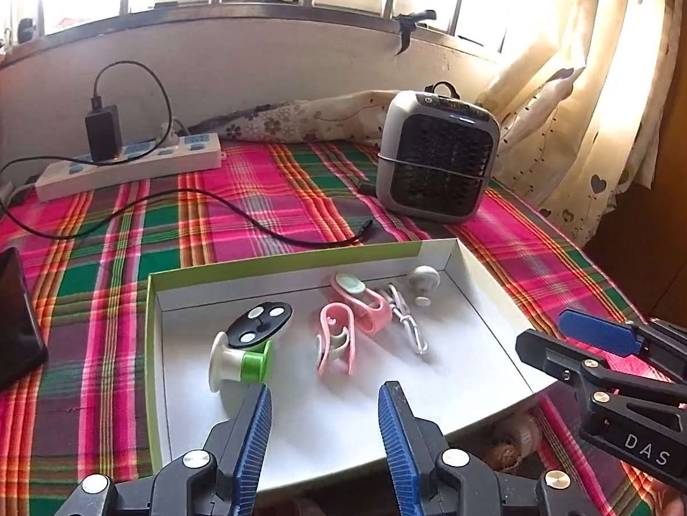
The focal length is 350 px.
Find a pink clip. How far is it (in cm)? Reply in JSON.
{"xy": [372, 314], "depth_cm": 22.5}
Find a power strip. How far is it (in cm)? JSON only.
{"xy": [199, 151], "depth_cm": 38.5}
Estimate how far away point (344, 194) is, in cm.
38.6
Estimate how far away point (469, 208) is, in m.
0.34
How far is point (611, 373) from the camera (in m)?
0.11
